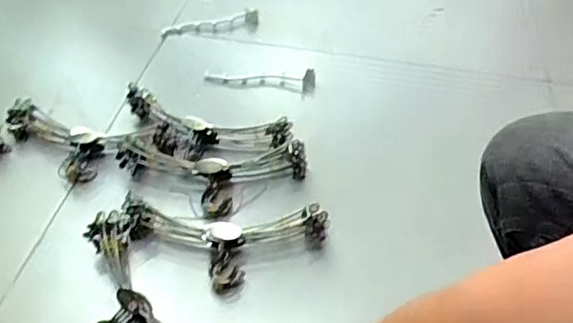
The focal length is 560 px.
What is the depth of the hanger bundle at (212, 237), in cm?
79.7
